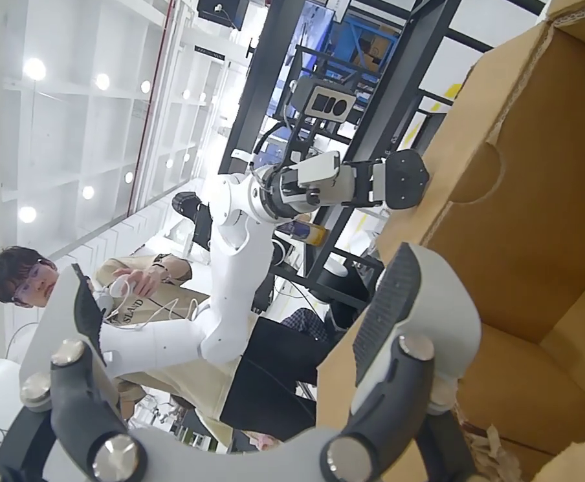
Prompt: 10 centimeters — is the point at 479,79 closer than that to the camera? Reply YES or NO.
Response: NO

Prompt: 10 centimeters — is the point at 430,366 closer than that to the camera? Reply YES or NO.
Response: YES

Prompt: 40 centimeters — is the point at 522,376 closer than that to the camera? Reply YES or NO.
Response: YES

Prompt: 70 centimeters — is the point at 165,310 closer than that to the camera? Reply YES or NO.
Response: NO

